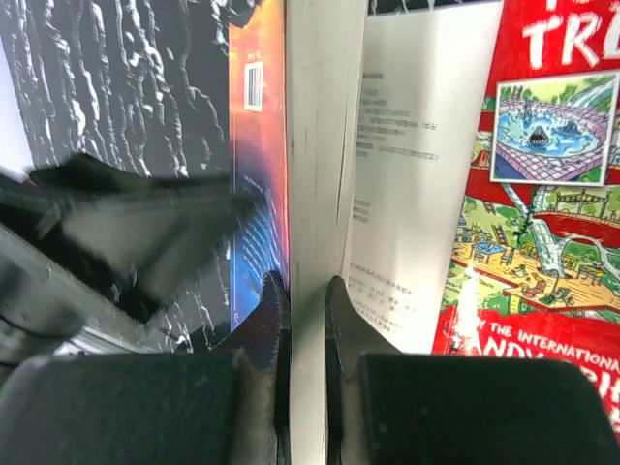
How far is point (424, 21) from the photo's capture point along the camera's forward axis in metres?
0.168

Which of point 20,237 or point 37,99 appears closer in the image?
point 20,237

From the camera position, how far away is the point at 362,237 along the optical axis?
215 mm

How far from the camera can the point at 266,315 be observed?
10.1 centimetres

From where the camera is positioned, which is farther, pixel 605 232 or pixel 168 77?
pixel 168 77

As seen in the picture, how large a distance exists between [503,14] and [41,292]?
0.236 meters

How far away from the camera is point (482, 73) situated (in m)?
0.151

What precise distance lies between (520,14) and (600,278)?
4.01 inches

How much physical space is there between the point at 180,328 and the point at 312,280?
1.022 ft

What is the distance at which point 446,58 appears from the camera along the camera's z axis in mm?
162

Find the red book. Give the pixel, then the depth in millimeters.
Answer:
(542,242), 148 millimeters

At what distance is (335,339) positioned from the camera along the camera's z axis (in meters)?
0.085

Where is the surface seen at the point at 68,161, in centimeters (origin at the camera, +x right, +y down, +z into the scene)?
(-15.5, -4.7, 23.6)

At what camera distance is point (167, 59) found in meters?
0.312

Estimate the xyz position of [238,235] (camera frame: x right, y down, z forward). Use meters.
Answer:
(-0.037, 0.000, 0.189)

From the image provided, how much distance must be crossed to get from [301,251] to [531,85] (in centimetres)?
10.5

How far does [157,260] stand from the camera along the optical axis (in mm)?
175

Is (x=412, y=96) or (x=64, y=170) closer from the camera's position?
(x=412, y=96)
